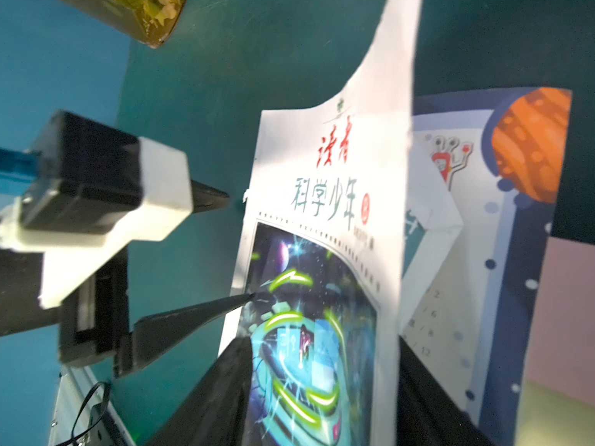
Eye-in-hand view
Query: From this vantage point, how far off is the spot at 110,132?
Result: approximately 103 millimeters
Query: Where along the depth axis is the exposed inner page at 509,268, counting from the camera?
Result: approximately 108 millimeters
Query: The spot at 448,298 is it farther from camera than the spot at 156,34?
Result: nope
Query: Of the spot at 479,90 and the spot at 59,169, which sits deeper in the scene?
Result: the spot at 479,90
